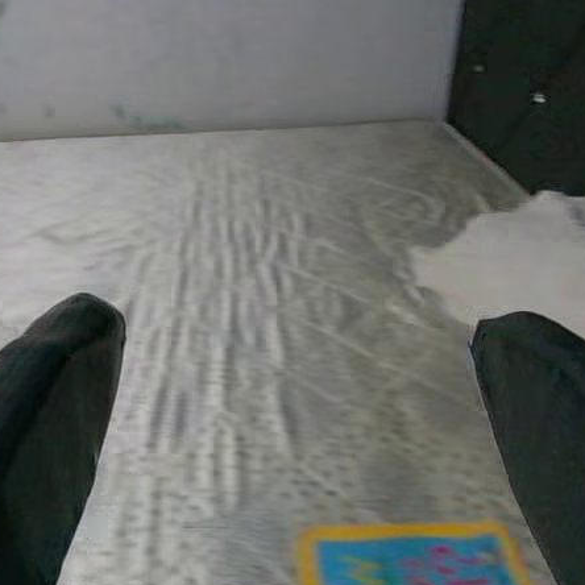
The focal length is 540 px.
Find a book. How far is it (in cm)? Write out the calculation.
Pixel: (414, 575)
Endpoints: (299, 572), (527, 572)
Size in pixels = 527 - 299 = 228 px
True size ≈ 19.2 cm
Depth = focal length · true size / size in pixels = 540 · 19.2 / 228 = 45.5 cm
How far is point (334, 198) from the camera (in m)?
1.056
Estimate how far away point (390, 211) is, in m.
1.000
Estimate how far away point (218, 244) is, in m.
0.919
